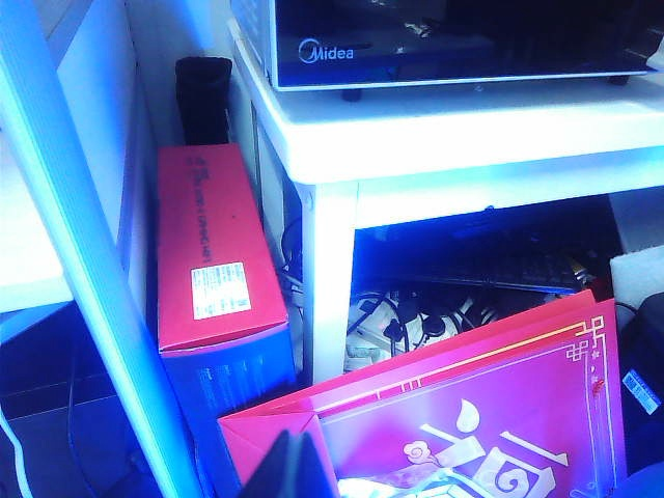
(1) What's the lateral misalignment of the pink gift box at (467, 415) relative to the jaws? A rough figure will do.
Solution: right 135 mm
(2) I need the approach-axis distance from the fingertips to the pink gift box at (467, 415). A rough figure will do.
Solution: 274 mm
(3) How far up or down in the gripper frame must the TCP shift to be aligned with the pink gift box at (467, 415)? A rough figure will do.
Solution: down 299 mm
